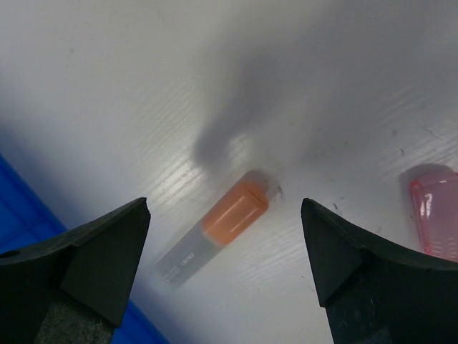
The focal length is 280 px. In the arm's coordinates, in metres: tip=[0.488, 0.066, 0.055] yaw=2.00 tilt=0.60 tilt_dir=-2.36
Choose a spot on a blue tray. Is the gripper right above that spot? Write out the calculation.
Blue tray: pixel (27, 222)
Where the gripper would land: (234, 191)
Gap right in the picture ≈ -0.151 m
Gap up in the picture ≈ -0.034 m
Picture right, in the arm's axes = (cos(yaw), sin(yaw)) = (cos(2.00), sin(2.00)) = (-0.416, 0.909)
Picture up, in the arm's axes = (-sin(yaw), cos(yaw)) = (-0.909, -0.416)
Move = gap right × picture right + gap up × picture up = -0.151 × (-0.416, 0.909) + (-0.034) × (-0.909, -0.416) = (0.094, -0.123) m
New position = tip + move = (0.488, 0.066) + (0.094, -0.123) = (0.582, -0.057) m
Distance to move = √(0.094² + (-0.123)²) = 0.155 m
Lined up (within 0.02 m)? 0.155 ≥ 0.02, so no
